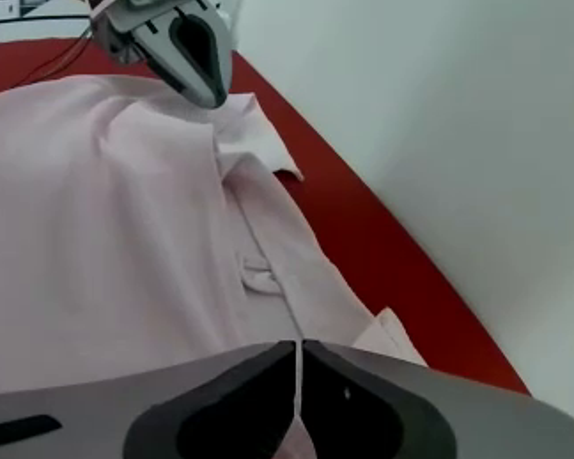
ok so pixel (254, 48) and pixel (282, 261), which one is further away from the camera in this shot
Pixel (254, 48) is the farther one.
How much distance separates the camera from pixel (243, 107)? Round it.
Close to 0.33 meters.
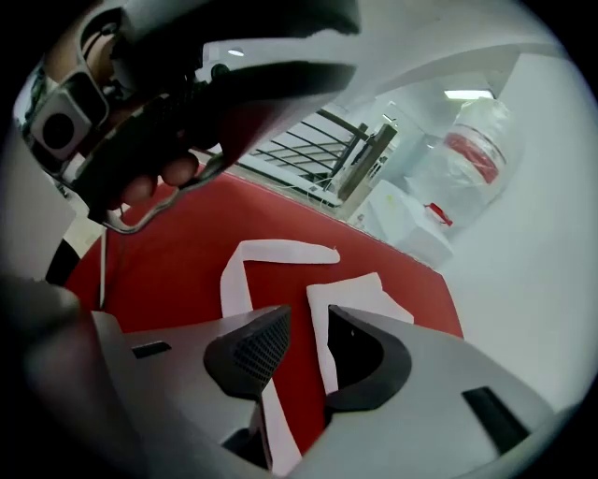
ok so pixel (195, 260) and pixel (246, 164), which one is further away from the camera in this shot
Pixel (246, 164) is the farther one.
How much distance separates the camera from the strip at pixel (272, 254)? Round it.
Close to 0.15 meters.
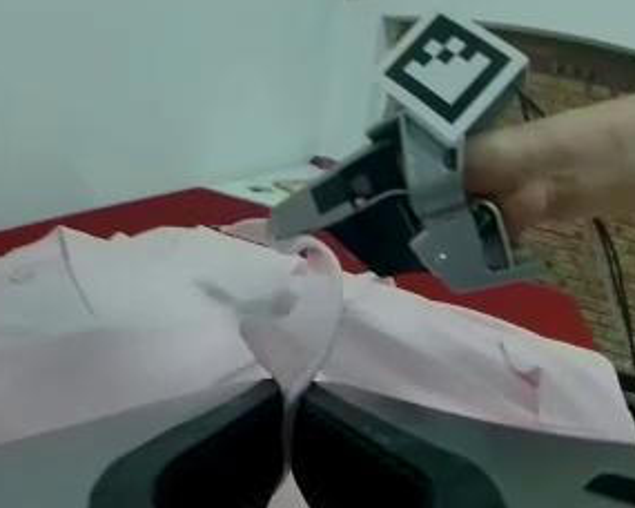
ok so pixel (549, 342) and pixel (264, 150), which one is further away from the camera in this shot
Pixel (264, 150) is the farther one.
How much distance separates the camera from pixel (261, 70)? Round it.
Close to 0.85 meters.
